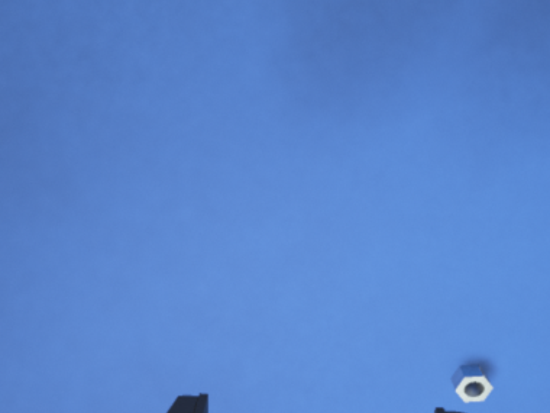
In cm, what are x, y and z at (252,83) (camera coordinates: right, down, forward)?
(-1.0, -5.2, 17.9)

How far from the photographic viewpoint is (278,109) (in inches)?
7.19

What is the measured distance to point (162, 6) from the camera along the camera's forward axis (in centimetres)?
17.0

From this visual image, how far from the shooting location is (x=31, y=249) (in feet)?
0.716

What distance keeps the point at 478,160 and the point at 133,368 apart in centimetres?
20.8

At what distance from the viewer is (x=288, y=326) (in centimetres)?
22.6

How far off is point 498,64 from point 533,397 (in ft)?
0.582

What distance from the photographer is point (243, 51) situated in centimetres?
17.4

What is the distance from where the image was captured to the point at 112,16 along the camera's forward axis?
0.172m

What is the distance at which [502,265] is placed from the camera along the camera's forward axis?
0.205 metres

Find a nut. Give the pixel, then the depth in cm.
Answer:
(472, 389), 23.0 cm

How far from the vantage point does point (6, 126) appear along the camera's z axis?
194mm

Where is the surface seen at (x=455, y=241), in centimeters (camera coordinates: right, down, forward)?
(8.4, 1.6, 20.1)
